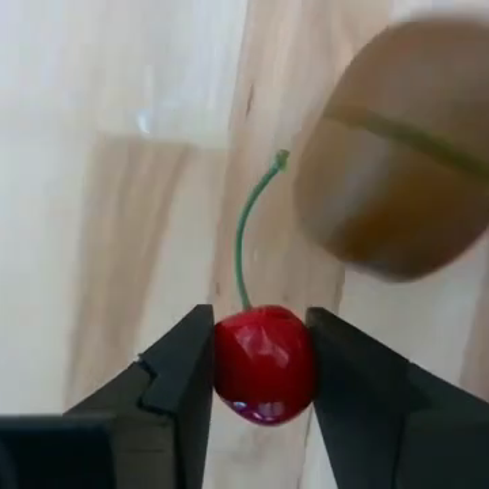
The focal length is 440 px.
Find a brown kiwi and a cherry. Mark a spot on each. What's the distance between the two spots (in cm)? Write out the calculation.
Brown kiwi: pixel (412, 155), depth ≈ 9.7 cm
Cherry: pixel (264, 352), depth ≈ 9.2 cm
Offset across the image ≈ 5.4 cm
Depth offset = 9.7 - 9.2 = 0.5 cm
Distance = √(offset across the image² + depth offset²) = √(5.4² + 0.5²) = 5.4 cm
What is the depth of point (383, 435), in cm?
6.3
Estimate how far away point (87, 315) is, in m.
0.148
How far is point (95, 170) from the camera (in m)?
0.140
